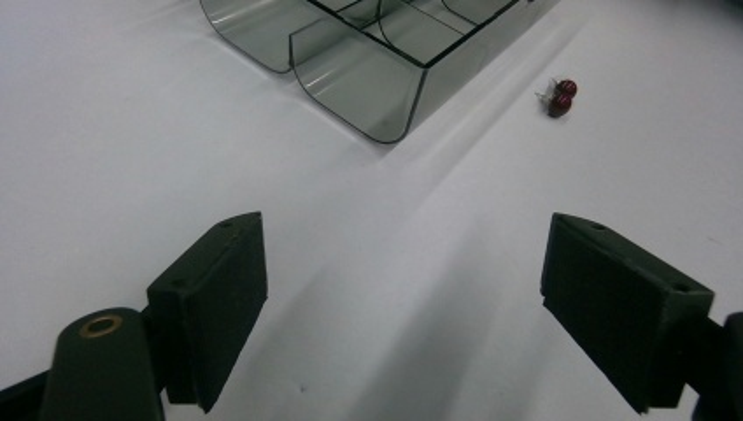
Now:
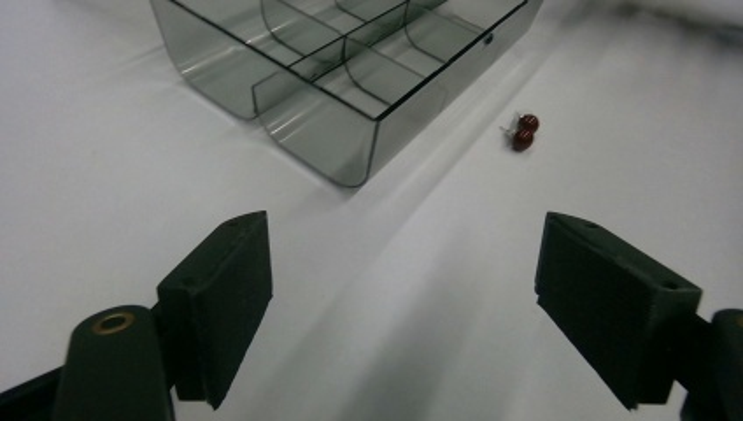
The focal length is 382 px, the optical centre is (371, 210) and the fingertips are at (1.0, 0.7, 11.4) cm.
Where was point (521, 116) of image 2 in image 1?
[558, 82]
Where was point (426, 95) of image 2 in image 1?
[467, 51]
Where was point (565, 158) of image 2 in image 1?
[601, 126]
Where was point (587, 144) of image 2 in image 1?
[625, 114]
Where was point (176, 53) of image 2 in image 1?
[207, 3]
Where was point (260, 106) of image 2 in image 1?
[296, 57]
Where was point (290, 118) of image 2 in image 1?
[327, 71]
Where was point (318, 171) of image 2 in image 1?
[353, 126]
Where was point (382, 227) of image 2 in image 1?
[418, 184]
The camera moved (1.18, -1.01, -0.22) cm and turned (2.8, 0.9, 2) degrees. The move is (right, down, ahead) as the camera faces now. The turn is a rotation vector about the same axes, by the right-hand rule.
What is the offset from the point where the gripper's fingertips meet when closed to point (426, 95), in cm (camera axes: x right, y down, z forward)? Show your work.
In image 1: (467, 51)
Lens distortion: small
With the camera's turn undone = (467, 51) rotated by (-2.8, -0.9, -2) degrees = (454, 70)
Shift in x = 454 − 426 = 28 px
Pixels from centre = 454 − 371 = 83 px
Depth = (focal length × move right − pixels from centre × move ahead) ÷ shift = (382 × 1.18 − 83 × (-0.22)) ÷ 28 = (450.76 − (-18.26)) ÷ 28 = 469.02 ÷ 28 = 16.8 cm
Right of the camera = (x − centre x) × depth ÷ focal length = (426 − 371) × 16.8 ÷ 382 = 2.4 cm
Down from the camera = (y − centre y) × depth ÷ focal length = (95 − 210) × 16.8 ÷ 382 = -5.1 cm
From the fingertips = (right, down, depth) − fingertips = (2.4, -5.1, 16.8) − (1.0, 0.7, 11.4) = (1.4, -5.8, 5.4) cm
Between the fingers? no
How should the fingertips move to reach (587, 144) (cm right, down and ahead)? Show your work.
In image 1: (625, 114)
Lens distortion: small
With the camera's turn undone = (625, 114) rotated by (-2.8, -0.9, -2) degrees = (611, 126)
Shift in x = 611 − 587 = 24 px
Pixels from centre = 611 − 371 = 240 px
Depth = (focal length × move right − pixels from centre × move ahead) ÷ shift = (382 × 1.18 − 240 × (-0.22)) ÷ 24 = (450.76 − (-52.8)) ÷ 24 = 503.56 ÷ 24 = 21.0 cm
Right of the camera = (x − centre x) × depth ÷ focal length = (587 − 371) × 21.0 ÷ 382 = 11.9 cm
Down from the camera = (y − centre y) × depth ÷ focal length = (144 − 210) × 21.0 ÷ 382 = -3.6 cm
From the fingertips = (right, down, depth) − fingertips = (11.9, -3.6, 21.0) − (1.0, 0.7, 11.4) = (10.9, -4.3, 9.6) cm
Between the fingers? no
